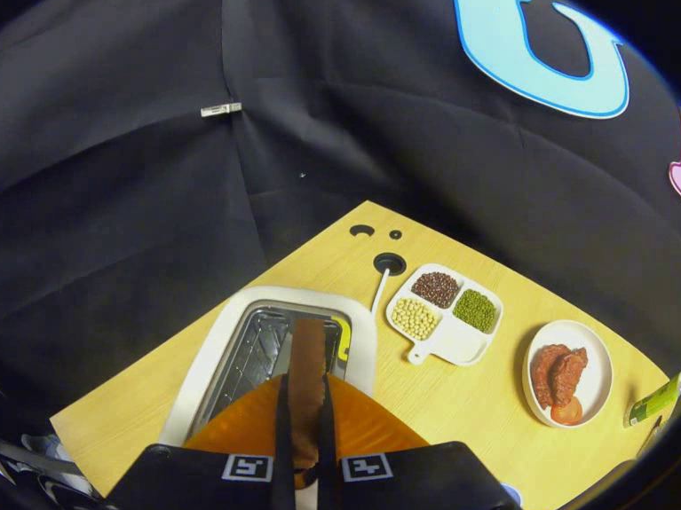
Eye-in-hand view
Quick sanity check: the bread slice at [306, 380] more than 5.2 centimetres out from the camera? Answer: yes
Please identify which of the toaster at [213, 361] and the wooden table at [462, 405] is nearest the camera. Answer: the toaster
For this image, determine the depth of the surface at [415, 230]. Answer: 53.7 centimetres
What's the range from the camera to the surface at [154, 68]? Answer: 40.3 centimetres
